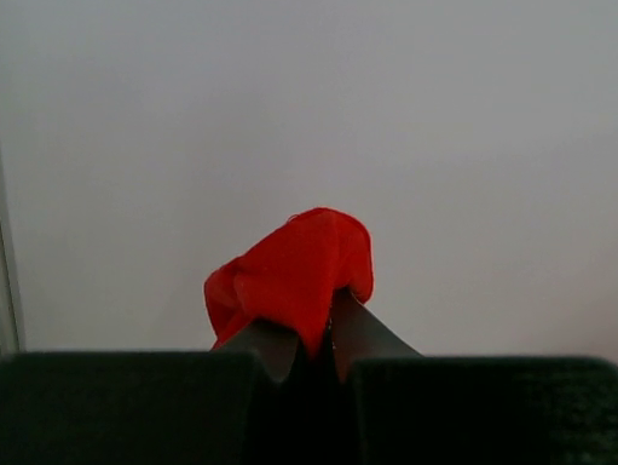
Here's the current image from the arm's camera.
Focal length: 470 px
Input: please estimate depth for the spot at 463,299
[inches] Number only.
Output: 19.5
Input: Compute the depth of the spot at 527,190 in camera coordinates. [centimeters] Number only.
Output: 40.6
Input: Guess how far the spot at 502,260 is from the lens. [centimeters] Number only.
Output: 45.8
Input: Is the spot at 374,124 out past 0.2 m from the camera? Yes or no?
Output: Yes
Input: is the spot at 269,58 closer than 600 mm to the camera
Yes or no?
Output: Yes
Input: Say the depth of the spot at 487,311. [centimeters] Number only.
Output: 50.4
